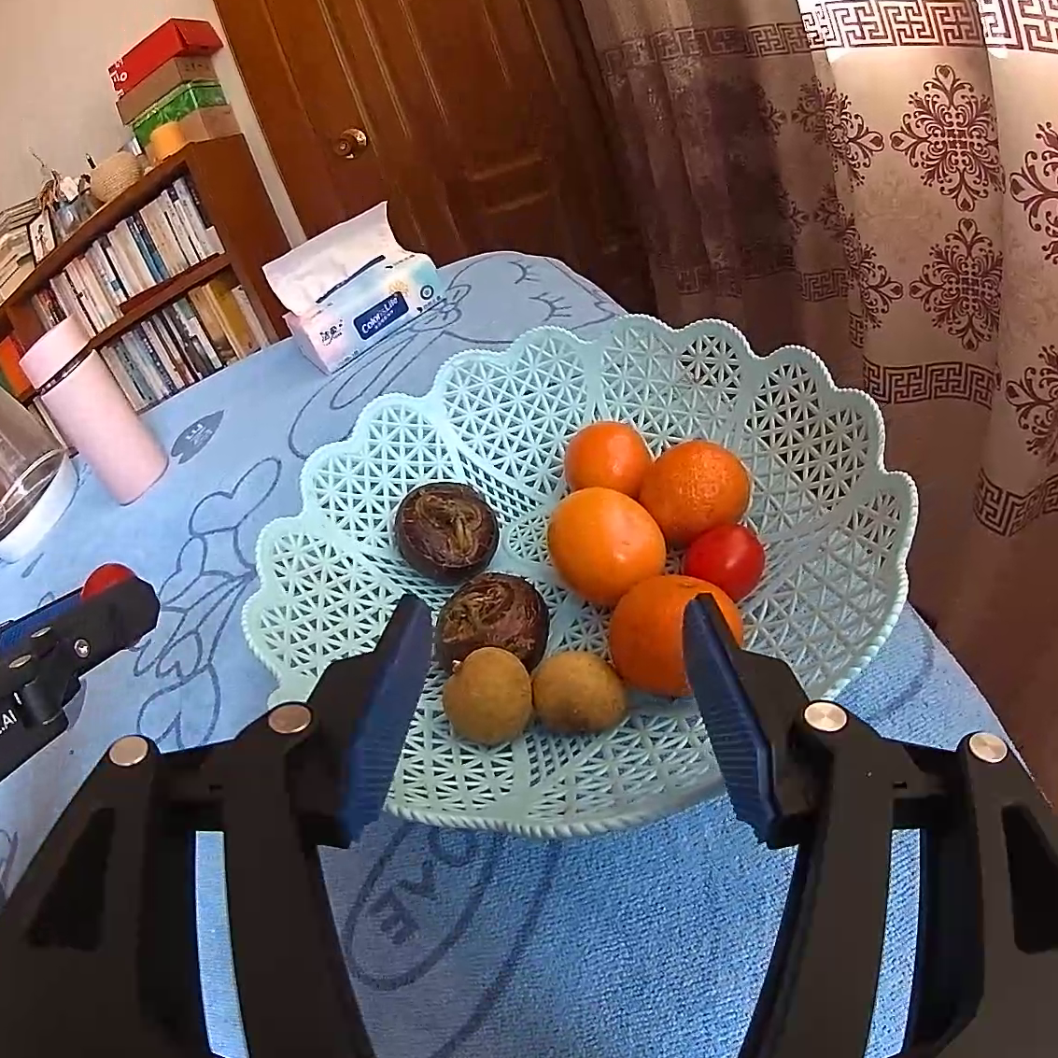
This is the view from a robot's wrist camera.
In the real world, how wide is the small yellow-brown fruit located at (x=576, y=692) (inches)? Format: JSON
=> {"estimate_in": 1.0}
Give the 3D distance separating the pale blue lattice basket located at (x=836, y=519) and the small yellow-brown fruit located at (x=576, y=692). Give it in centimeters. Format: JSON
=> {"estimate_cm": 9.7}
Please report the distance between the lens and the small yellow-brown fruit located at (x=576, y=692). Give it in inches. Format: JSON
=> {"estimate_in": 5.9}
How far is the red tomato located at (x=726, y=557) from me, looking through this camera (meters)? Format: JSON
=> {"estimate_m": 0.173}
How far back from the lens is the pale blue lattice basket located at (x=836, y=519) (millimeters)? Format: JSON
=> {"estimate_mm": 167}
